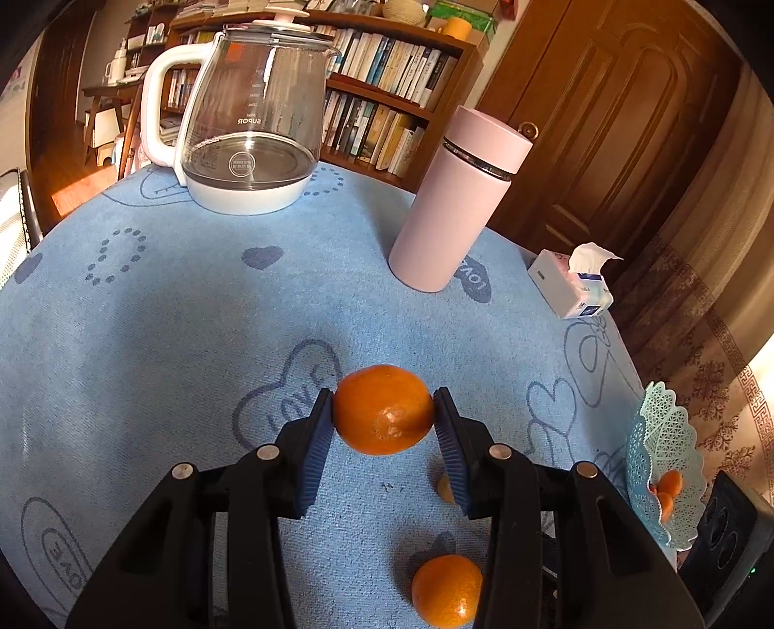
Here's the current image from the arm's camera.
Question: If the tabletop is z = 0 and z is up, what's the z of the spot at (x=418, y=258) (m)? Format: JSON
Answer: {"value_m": 0.025}

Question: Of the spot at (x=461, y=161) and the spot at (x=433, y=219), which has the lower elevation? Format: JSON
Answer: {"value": "spot at (x=433, y=219)"}

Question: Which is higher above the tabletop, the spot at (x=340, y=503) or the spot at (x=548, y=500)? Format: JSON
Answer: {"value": "spot at (x=548, y=500)"}

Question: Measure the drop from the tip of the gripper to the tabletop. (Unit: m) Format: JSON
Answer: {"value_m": 0.049}

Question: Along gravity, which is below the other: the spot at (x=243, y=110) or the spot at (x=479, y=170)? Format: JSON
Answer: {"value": "spot at (x=243, y=110)"}

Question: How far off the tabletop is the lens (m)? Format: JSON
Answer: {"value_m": 0.163}

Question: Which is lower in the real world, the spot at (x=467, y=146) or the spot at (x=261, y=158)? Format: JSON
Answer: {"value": "spot at (x=261, y=158)"}

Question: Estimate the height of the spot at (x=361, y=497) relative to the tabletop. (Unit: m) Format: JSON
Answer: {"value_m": 0.000}

